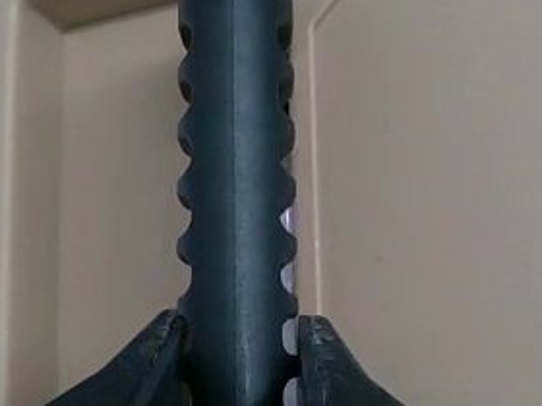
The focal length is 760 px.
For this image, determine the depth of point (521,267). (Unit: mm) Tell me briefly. Point (521,267) sits 151 mm from the camera.
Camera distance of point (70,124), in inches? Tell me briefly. Point (70,124) is at a depth of 9.1 in.
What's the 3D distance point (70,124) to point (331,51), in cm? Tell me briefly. The distance of point (70,124) from point (331,51) is about 9.4 cm.
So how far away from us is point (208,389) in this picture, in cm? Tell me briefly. The camera is separated from point (208,389) by 11.9 cm.
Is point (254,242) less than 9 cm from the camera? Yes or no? No
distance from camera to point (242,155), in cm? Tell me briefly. From the lens, point (242,155) is about 12.7 cm away.
